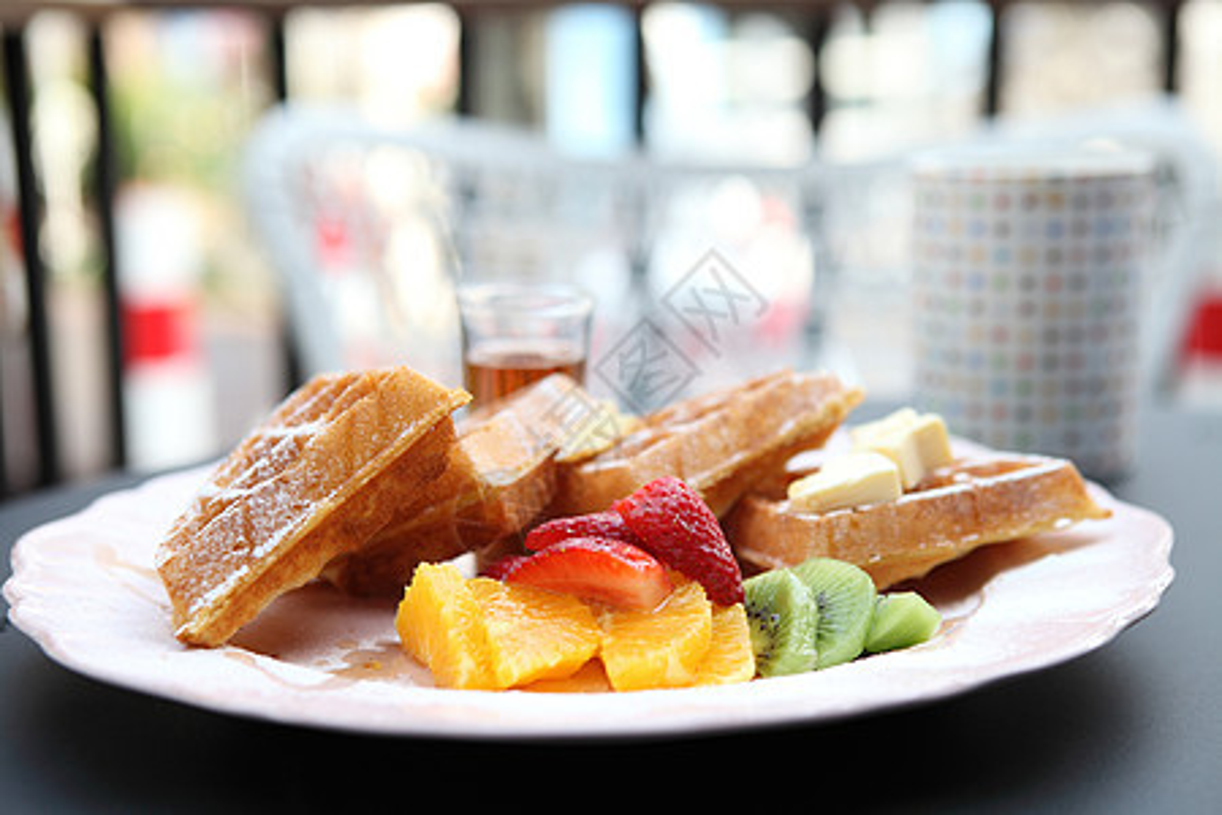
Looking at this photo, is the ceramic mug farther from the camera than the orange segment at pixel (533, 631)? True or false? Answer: true
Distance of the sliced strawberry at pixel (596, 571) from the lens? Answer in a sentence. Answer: The z-distance from the camera to the sliced strawberry at pixel (596, 571) is 50.0 cm.
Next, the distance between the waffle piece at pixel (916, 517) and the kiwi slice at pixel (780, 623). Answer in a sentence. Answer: The distance separating the waffle piece at pixel (916, 517) and the kiwi slice at pixel (780, 623) is roughly 6.7 cm.
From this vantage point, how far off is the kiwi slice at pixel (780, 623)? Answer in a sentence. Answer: The kiwi slice at pixel (780, 623) has a depth from the camera of 50.3 cm.
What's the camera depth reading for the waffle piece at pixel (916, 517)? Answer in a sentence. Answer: Along the camera's viewing axis, the waffle piece at pixel (916, 517) is 55.4 cm out.
